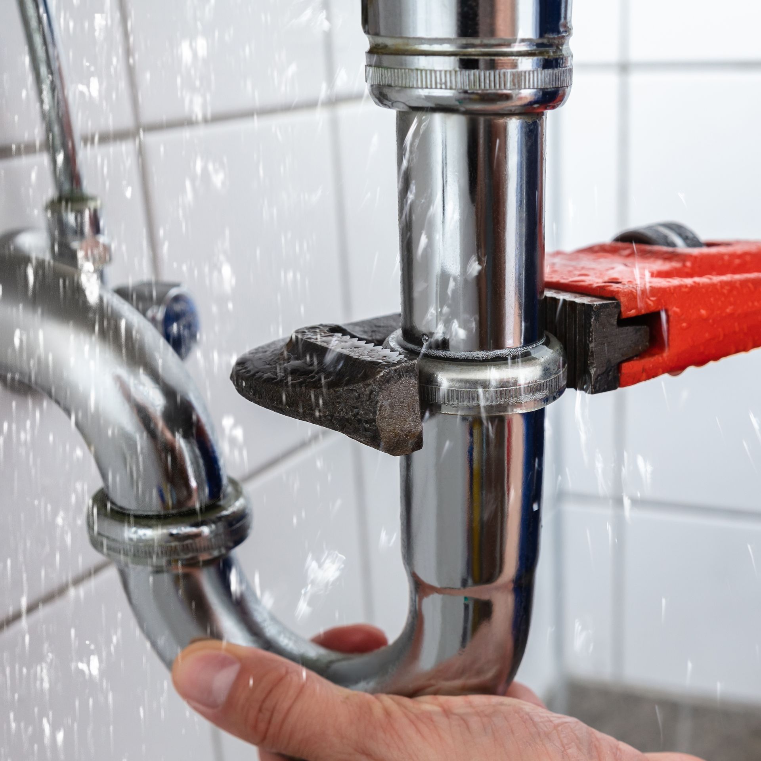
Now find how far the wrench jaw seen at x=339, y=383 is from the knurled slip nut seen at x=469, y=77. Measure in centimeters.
Estimated: 7.0 cm.
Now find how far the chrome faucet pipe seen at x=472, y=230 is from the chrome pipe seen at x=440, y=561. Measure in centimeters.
Estimated: 8.4 cm.
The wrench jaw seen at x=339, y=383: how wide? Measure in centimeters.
2.4 cm, roughly.
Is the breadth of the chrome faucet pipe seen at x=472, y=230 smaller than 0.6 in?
No
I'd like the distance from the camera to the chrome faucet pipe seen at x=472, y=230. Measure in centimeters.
That's 31.9 cm.
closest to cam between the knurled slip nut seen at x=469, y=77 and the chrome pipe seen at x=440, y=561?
The knurled slip nut is nearer the lens.
